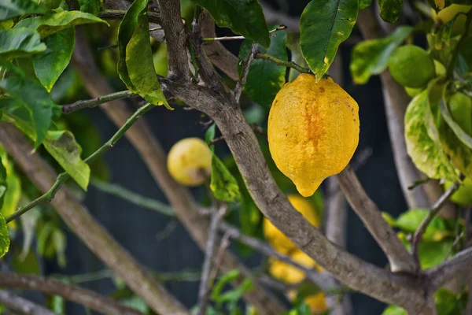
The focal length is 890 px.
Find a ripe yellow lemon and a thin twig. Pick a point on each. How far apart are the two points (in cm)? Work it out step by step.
Ripe yellow lemon: at (311, 131), depth ≈ 74.5 cm
Thin twig: at (88, 160), depth ≈ 77.7 cm
Gap in the image plane ≈ 19.3 cm
Depth gap = 77.7 − 74.5 = 3.2 cm
Total distance = √(gap in the image plane² + depth gap²) = √(19.3² + 3.2²) = 19.6 cm
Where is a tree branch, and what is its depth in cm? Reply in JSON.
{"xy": [286, 211], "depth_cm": 84.3}
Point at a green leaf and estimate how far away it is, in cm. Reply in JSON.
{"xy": [58, 21], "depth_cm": 68.4}
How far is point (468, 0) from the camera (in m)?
0.876
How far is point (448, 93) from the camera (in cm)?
92.1
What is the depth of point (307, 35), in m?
0.729
